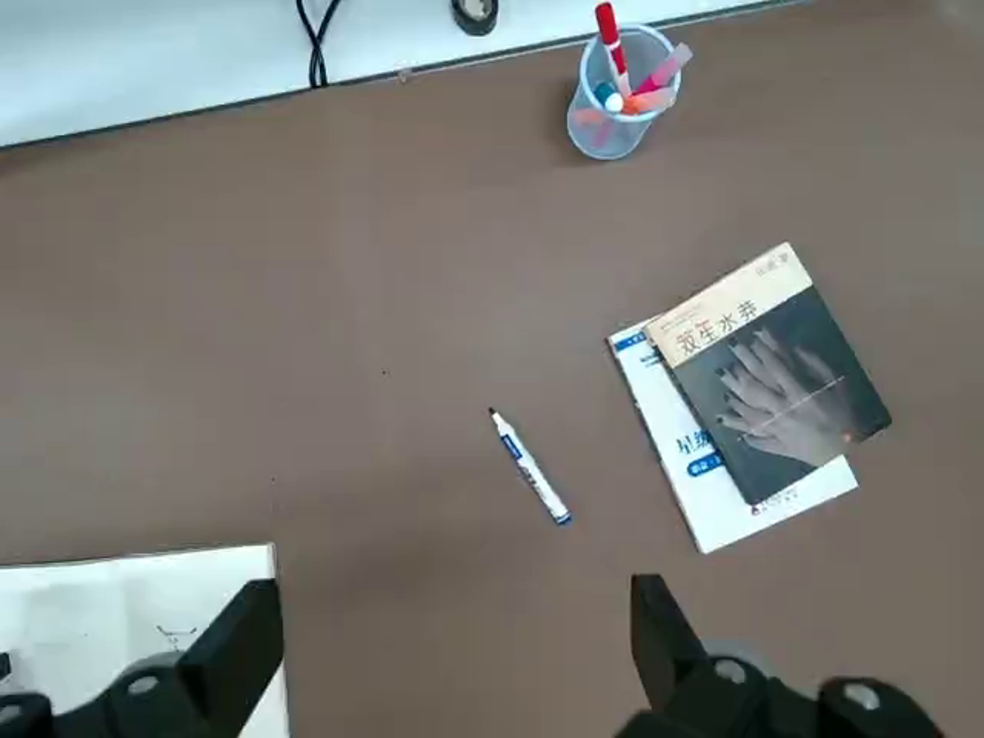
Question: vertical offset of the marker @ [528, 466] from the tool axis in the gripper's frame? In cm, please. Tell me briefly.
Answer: The gripper should go 9.1 cm down.

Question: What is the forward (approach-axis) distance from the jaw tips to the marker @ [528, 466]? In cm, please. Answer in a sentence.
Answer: The along-axis distance from the fingertips to the marker @ [528, 466] works out to 43.2 cm.

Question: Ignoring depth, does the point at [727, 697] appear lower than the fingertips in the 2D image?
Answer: Yes.

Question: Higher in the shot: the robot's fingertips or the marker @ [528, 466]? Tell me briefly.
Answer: The marker @ [528, 466] is higher in the shot.

